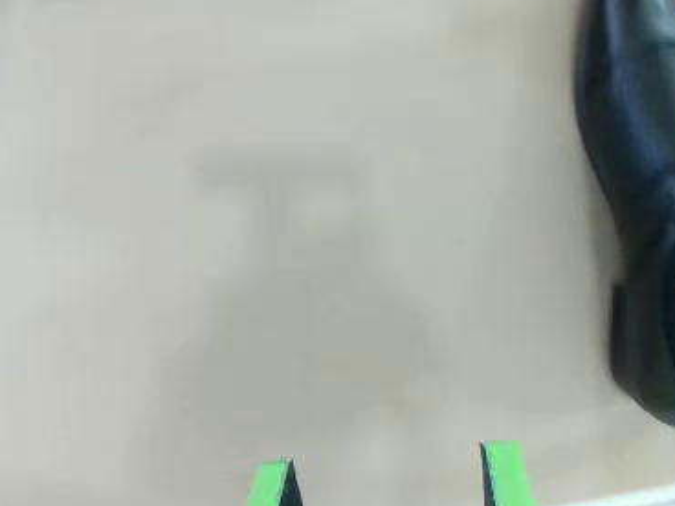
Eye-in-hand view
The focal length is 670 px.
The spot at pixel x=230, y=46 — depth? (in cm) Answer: In this image, the depth of the spot at pixel x=230, y=46 is roughly 34.3 cm.
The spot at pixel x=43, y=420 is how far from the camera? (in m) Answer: The spot at pixel x=43, y=420 appears at a camera distance of 0.346 m.
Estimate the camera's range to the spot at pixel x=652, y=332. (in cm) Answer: The camera sees the spot at pixel x=652, y=332 at a depth of 30.6 cm.
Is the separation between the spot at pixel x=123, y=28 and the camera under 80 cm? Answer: Yes.
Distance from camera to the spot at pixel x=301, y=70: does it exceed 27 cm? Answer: Yes.
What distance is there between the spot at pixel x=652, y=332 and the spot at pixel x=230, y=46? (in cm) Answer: Between the spot at pixel x=652, y=332 and the spot at pixel x=230, y=46, the distance is 26.4 cm.
